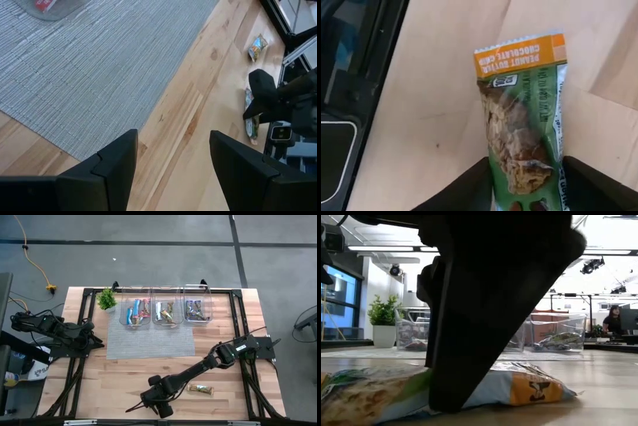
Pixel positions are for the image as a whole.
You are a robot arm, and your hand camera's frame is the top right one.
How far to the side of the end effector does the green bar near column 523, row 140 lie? left by 0.4 cm
